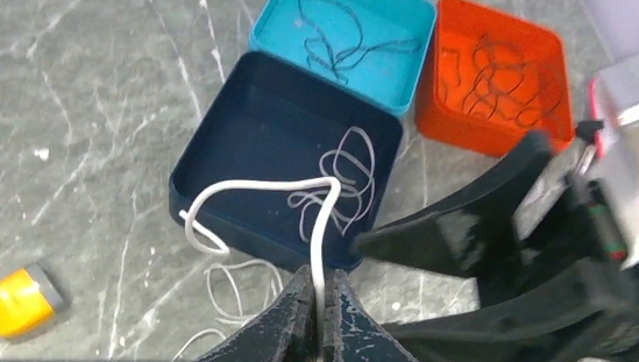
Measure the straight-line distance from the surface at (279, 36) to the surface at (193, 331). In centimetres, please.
Close to 35 centimetres.
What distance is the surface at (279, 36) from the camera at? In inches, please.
The depth is 24 inches.
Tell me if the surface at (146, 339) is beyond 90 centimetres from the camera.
No.
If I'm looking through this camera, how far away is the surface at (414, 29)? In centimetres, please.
Looks like 65 centimetres.
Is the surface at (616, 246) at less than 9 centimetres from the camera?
No.
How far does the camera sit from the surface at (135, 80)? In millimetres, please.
532 millimetres or so.
